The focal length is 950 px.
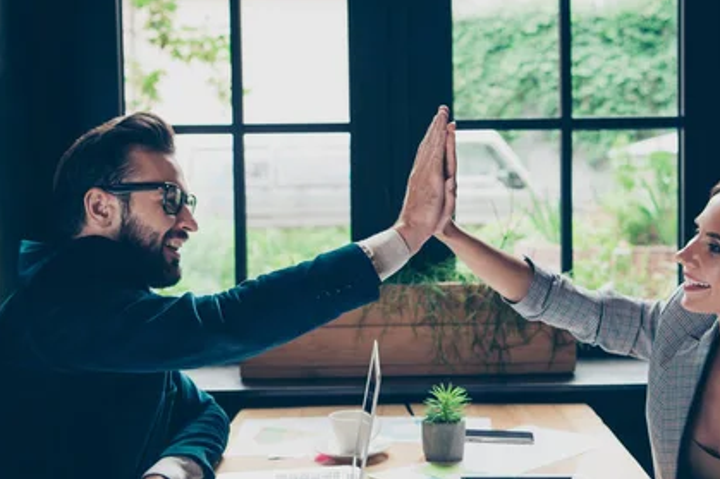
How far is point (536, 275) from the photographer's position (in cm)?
237

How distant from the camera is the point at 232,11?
9.89ft

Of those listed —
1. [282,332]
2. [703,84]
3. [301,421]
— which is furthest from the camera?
[703,84]

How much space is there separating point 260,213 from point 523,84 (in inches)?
37.0

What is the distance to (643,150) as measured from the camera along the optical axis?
3038 millimetres

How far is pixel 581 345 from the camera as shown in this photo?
3.11 m

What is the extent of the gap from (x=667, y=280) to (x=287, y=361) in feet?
4.11

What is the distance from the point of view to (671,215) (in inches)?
120

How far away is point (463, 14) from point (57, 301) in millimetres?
1707

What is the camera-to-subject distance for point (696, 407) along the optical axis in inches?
85.0

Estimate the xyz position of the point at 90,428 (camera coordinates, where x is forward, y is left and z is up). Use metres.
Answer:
(1.87, 0.52, -0.37)

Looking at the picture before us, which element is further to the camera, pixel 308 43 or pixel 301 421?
pixel 308 43

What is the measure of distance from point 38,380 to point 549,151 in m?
1.79

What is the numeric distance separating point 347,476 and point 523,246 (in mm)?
1346

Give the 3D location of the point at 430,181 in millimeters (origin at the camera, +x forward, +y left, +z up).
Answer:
(2211, -164, 136)

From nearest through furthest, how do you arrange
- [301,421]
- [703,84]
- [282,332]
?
[282,332]
[301,421]
[703,84]

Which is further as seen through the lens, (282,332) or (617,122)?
(617,122)

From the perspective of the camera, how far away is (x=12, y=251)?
2.83 metres

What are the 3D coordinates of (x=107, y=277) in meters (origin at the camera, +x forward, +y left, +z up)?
(1.88, 0.49, -0.07)

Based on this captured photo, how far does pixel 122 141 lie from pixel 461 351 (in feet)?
4.04

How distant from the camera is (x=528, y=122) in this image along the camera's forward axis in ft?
9.92

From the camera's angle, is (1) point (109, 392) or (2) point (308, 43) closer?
(1) point (109, 392)

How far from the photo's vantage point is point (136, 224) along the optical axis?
205 centimetres
